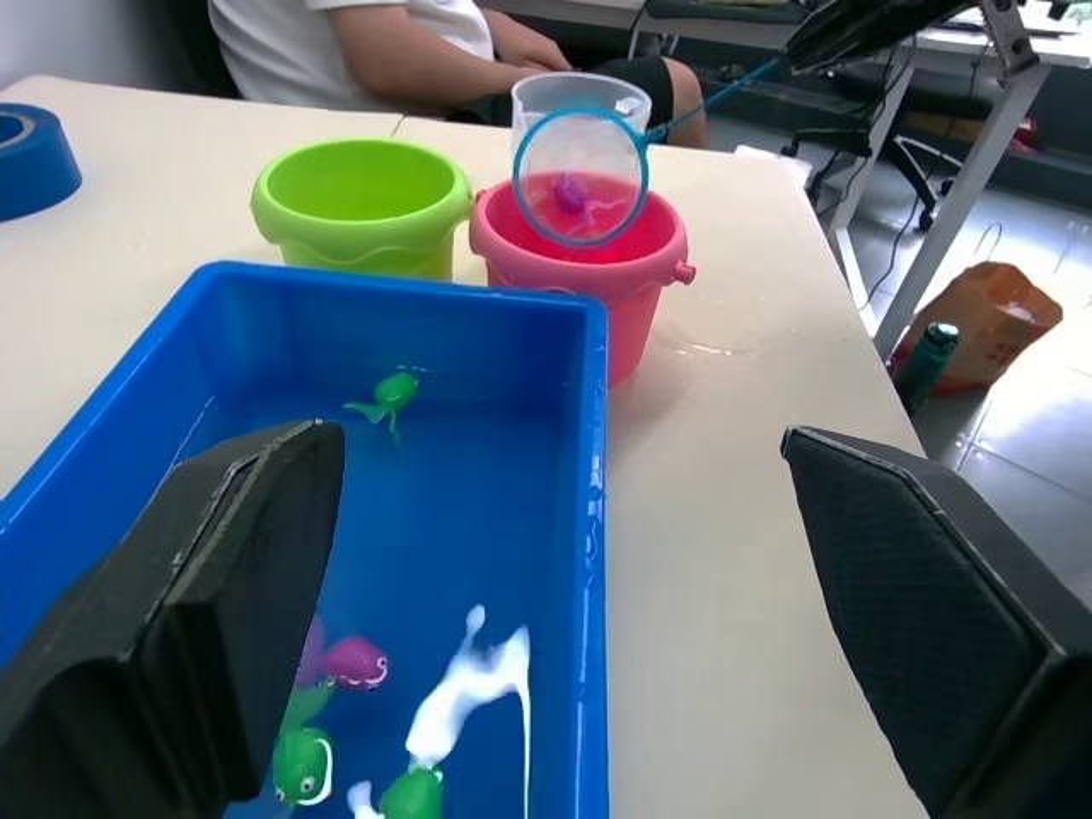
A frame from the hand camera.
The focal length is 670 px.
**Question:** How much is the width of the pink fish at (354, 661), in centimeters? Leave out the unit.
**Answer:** 2

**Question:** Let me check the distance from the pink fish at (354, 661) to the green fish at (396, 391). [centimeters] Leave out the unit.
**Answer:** 14

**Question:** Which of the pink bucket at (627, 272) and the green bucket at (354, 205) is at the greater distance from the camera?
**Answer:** green bucket

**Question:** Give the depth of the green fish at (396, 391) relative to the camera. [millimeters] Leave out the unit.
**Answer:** 330

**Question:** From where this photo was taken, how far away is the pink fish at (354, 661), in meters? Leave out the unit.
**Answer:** 0.22

